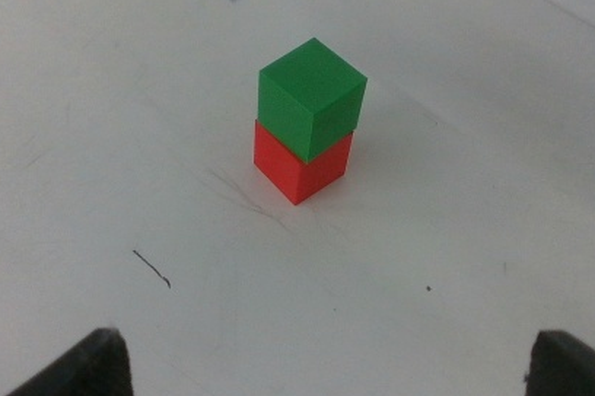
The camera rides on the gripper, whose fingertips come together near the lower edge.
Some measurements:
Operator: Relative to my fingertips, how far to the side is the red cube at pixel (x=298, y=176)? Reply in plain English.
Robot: For the fingers to line up with the red cube at pixel (x=298, y=176), the hand should shift 0.5 cm to the left.
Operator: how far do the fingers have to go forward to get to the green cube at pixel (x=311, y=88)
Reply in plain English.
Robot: Looking down the gripper's axis, the fingertips are behind the green cube at pixel (x=311, y=88) by 30.7 cm.
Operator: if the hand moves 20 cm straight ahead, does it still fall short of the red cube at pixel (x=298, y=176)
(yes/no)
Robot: Yes
